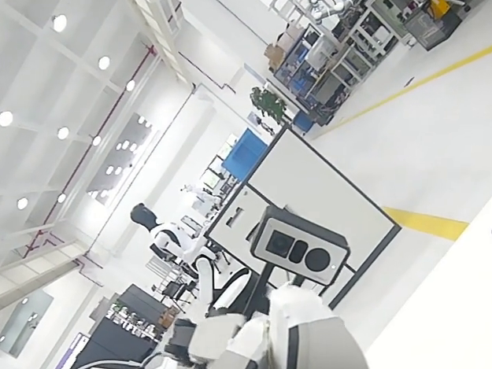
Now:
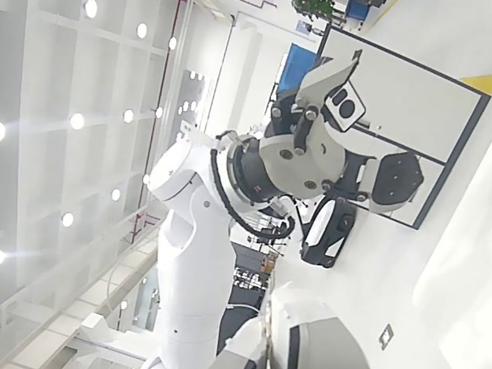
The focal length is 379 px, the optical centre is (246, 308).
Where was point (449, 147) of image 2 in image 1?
[361, 259]
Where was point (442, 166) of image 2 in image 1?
[353, 273]
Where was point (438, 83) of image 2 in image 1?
[359, 205]
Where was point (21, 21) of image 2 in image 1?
out of view
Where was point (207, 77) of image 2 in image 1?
[154, 127]
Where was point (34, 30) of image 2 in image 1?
out of view
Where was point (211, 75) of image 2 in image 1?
[159, 127]
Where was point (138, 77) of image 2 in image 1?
[86, 103]
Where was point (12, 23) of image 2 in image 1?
out of view
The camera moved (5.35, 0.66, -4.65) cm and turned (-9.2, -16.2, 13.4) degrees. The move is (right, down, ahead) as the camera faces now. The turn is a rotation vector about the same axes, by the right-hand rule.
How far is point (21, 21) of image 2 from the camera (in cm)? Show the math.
In image 1: out of view, so can't triangulate
Depth by eye ≈ 325.7 cm
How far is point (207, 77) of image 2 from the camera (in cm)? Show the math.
In image 1: (154, 127)
Lens distortion: small
Corrected for the turn = (154, 127) rotated by (9.2, 16.2, -13.4) degrees = (211, 72)
Parallax in y = 72 - 77 = -5 px, too small to triangulate
Depth by eye ≈ 583.7 cm
